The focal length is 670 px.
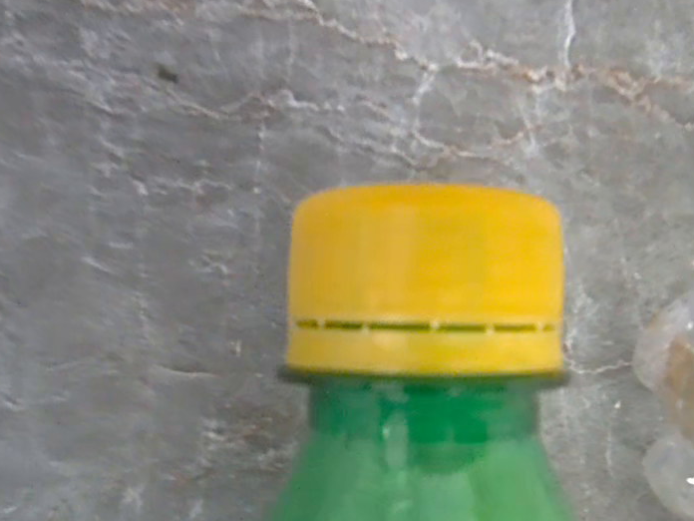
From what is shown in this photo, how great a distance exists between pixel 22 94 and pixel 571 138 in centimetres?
11.8

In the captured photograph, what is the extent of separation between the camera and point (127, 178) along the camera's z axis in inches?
5.61

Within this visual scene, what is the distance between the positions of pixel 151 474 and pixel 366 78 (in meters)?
0.091

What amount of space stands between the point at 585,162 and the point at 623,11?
0.118 feet

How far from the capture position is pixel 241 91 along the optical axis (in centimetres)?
14.9

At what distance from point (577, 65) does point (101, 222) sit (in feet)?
0.368

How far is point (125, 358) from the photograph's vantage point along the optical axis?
0.453ft

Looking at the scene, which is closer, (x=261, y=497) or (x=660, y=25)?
(x=261, y=497)

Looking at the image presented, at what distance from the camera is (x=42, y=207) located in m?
0.139

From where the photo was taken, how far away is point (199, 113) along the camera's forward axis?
147 millimetres

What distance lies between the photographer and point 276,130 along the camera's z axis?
149 millimetres

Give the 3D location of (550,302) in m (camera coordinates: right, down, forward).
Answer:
(0.022, 0.004, 0.070)

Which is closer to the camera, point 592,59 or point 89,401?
point 89,401

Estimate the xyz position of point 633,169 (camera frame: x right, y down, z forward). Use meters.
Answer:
(0.070, -0.020, 0.163)

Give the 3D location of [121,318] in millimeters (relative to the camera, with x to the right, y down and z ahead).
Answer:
(-45, 12, 139)

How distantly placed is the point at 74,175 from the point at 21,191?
10 millimetres

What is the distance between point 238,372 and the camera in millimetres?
141

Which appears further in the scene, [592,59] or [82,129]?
[592,59]

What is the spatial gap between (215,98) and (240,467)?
0.235ft

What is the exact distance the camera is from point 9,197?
13.8cm

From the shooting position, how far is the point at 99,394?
0.136 meters
